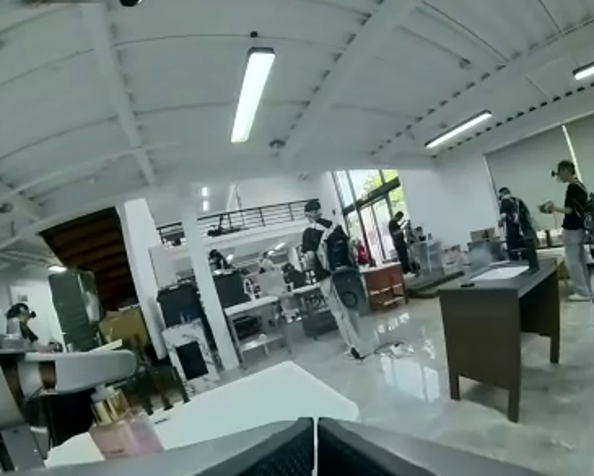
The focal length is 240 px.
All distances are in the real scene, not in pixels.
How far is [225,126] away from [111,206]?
1.99 meters

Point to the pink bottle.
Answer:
(126,436)

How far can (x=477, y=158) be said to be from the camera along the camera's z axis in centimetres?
426.7

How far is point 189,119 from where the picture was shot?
8.508 feet

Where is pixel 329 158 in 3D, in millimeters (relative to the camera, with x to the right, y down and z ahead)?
(552, -1393, 4333)

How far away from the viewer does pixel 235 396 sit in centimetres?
97.8

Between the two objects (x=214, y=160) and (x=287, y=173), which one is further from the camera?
(x=287, y=173)

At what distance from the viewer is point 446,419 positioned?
1.02 m

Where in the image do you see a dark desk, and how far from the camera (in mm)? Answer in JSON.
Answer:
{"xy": [506, 321], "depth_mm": 880}

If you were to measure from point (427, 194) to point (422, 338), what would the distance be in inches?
157.87

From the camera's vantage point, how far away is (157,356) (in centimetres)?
297.2

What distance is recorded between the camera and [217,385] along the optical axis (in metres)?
2.54

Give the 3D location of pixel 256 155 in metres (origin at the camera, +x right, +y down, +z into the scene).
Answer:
(-0.626, -1.278, 3.847)

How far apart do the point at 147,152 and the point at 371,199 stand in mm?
4449

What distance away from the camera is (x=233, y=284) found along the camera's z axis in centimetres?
351.0

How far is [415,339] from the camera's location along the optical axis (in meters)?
2.34

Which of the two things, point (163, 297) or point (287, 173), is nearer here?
point (163, 297)

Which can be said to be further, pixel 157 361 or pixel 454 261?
pixel 454 261

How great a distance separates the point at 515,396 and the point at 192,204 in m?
3.85
